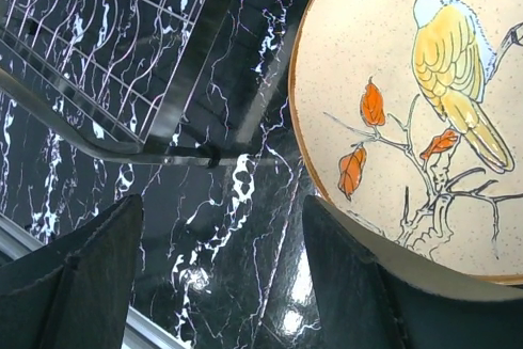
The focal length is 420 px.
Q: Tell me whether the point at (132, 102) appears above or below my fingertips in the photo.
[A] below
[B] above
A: [B]
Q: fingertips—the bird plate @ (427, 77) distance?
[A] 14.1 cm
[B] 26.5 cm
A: [A]
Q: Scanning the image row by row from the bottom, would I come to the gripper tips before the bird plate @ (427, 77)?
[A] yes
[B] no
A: [A]
